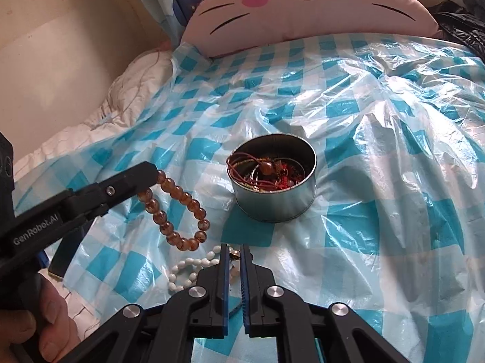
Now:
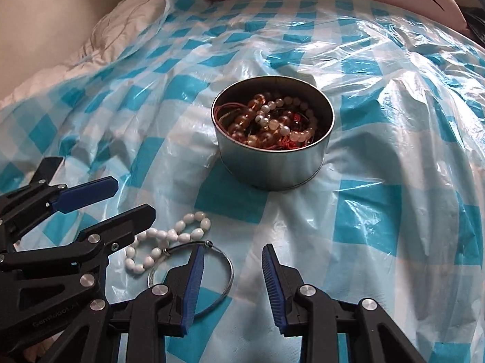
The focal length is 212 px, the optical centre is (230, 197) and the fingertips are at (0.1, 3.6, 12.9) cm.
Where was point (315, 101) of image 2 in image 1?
[303, 150]
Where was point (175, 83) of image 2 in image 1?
[193, 145]
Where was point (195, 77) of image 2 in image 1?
[209, 139]
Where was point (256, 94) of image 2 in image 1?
[259, 151]
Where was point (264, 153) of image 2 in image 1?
[267, 194]
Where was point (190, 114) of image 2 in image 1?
[209, 171]
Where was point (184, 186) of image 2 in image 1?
[211, 226]
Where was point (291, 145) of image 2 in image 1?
[287, 185]
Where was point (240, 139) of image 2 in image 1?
[249, 186]
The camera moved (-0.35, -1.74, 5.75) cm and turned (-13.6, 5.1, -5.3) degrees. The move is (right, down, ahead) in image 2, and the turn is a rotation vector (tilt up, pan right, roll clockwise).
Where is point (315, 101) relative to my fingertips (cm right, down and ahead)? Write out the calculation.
Same point in image 1: (303, 150)
Lens distortion: too large to triangulate
Depth by eye ≈ 16.4 cm
Right of the camera ≈ 7.5 cm
Down from the camera ≈ -8.5 cm
From the fingertips = (right, down, depth) − fingertips = (7.5, -8.5, 16.4) − (0.1, 3.6, 12.9) = (7.4, -12.1, 3.5) cm
If I closed now, would that point be between the fingertips? no
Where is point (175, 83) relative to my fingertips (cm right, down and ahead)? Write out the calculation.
Same point in image 1: (193, 145)
Lens distortion: too large to triangulate
Depth by eye ≈ 24.2 cm
Right of the camera ≈ -7.3 cm
Down from the camera ≈ -14.9 cm
From the fingertips = (right, down, depth) − fingertips = (-7.3, -14.9, 24.2) − (0.1, 3.6, 12.9) = (-7.4, -18.5, 11.3) cm
If I closed now, would that point be between the fingertips? no
